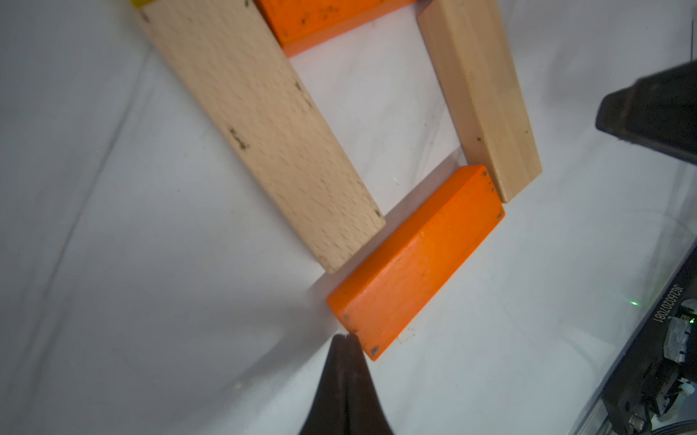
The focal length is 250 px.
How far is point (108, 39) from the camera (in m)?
0.069
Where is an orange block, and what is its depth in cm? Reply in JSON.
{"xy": [388, 289], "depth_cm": 9.7}
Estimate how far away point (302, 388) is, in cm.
10.3
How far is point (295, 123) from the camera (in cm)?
7.7
